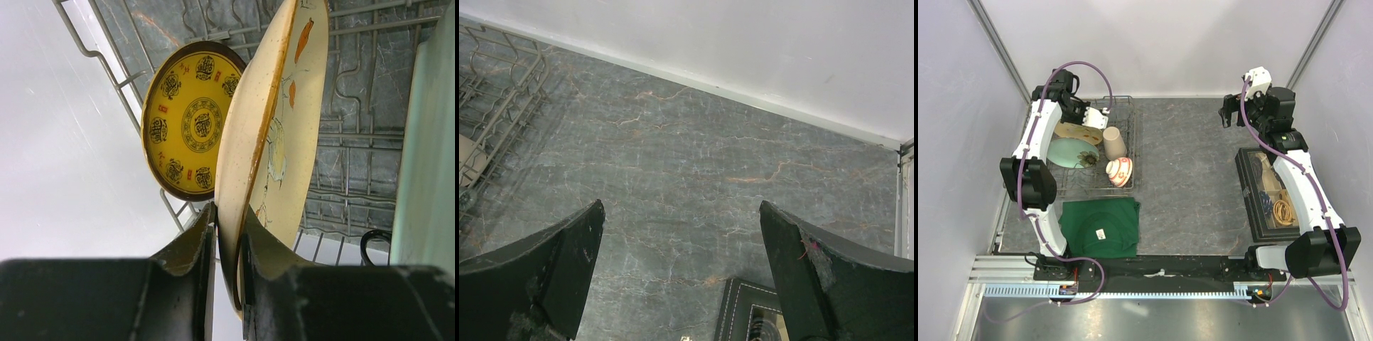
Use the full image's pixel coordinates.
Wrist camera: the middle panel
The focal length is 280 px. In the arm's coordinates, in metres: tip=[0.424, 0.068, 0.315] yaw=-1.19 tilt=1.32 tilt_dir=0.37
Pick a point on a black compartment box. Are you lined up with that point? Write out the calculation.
Black compartment box: at (751, 312)
Going straight down, the gripper lands at: (673, 272)
Gap right in the image ≈ 0.091 m
Gap up in the image ≈ -0.054 m
Image right, in the arm's axes = (cos(yaw), sin(yaw)) = (cos(-1.19), sin(-1.19)) = (0.372, -0.928)
Image up, in the arm's axes = (-sin(yaw), cos(yaw)) = (0.928, 0.372)
Move = gap right × image right + gap up × image up = 0.091 × (0.372, -0.928) + (-0.054) × (0.928, 0.372) = (-0.016, -0.105) m
New position = tip + move = (0.424, 0.068) + (-0.016, -0.105) = (0.408, -0.037) m
Length of the move = √((-0.016)² + (-0.105)²) = 0.106 m
Lined up (within 0.02 m)? 0.106 ≥ 0.02, so no
